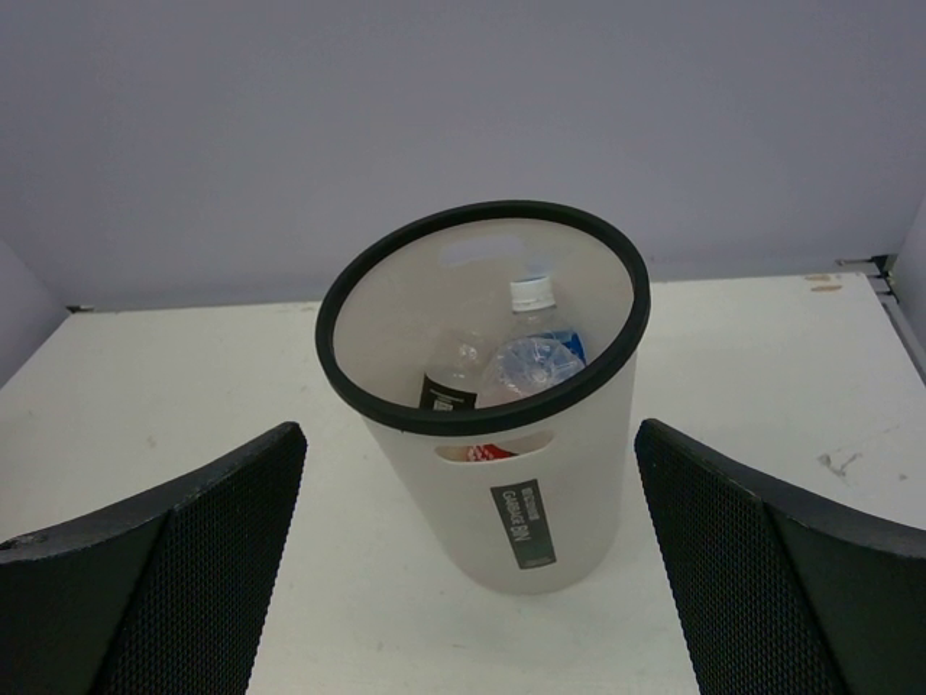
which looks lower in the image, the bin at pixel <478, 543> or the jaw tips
the bin at pixel <478, 543>

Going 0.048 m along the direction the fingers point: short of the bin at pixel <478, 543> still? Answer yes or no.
yes

